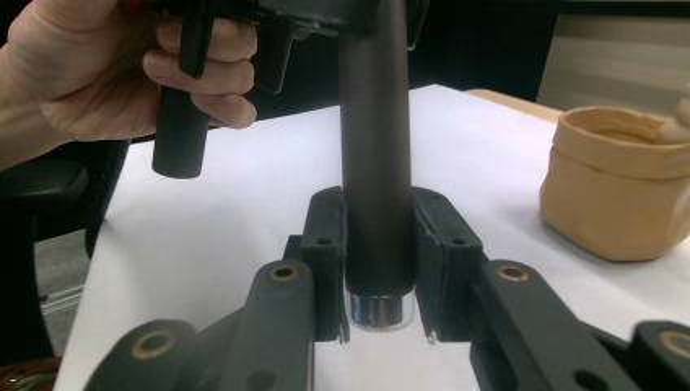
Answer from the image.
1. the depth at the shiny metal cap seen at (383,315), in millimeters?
85mm.
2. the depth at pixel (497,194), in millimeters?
305mm.
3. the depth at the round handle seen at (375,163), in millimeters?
85mm.
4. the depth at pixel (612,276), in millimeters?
216mm.
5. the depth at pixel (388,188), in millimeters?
84mm.
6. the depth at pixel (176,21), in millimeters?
140mm.
